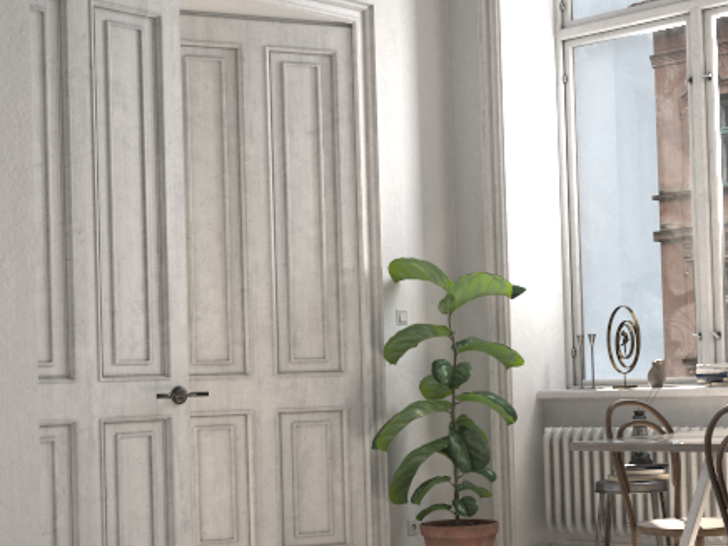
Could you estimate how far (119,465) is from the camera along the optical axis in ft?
20.8

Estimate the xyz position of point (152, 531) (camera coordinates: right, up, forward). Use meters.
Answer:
(-0.92, -1.13, 6.45)

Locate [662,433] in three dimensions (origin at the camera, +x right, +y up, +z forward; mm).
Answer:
(1175, -632, 5766)

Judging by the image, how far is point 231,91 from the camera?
7.27 m

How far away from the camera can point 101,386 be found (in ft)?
20.7

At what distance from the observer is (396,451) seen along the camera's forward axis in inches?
295

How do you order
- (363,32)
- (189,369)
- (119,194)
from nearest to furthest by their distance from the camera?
1. (119,194)
2. (189,369)
3. (363,32)

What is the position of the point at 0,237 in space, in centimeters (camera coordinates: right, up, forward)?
(-144, 14, 600)

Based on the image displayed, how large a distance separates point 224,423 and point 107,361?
94 cm

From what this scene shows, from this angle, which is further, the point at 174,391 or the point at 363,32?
the point at 363,32

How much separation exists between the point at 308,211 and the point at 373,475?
135cm

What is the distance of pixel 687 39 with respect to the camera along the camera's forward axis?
24.7 feet

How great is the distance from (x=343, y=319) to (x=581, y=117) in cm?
178

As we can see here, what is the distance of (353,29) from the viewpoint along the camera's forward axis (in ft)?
24.6

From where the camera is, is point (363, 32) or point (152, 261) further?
point (363, 32)

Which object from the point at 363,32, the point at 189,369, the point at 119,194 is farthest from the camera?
the point at 363,32

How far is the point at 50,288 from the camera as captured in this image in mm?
6176

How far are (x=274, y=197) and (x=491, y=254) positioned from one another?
1207mm

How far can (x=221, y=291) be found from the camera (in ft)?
23.5

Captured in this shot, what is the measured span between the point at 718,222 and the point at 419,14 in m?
1.92

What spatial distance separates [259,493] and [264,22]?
229 cm

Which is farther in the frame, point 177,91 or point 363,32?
point 363,32

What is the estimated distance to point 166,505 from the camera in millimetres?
6509
